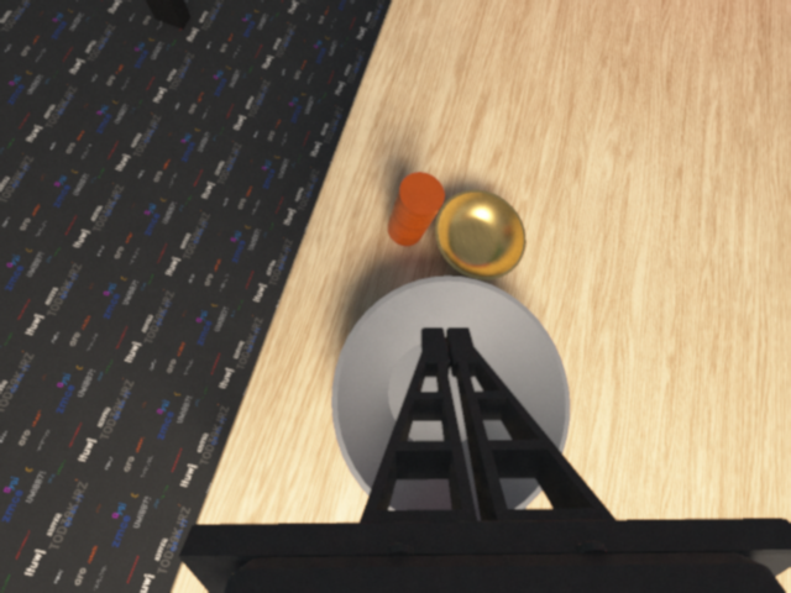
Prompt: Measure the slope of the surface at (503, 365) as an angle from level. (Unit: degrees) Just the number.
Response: 47

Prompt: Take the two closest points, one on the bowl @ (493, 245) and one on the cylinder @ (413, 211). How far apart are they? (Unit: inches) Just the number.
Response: 0.2

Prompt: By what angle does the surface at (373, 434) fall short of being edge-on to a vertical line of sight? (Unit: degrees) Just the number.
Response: 43

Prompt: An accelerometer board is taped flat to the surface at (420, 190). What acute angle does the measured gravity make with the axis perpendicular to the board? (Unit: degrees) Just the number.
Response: 0

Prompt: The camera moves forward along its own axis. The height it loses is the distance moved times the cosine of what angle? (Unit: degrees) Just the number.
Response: 15

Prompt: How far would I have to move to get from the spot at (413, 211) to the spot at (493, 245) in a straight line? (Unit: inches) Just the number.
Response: 4.9

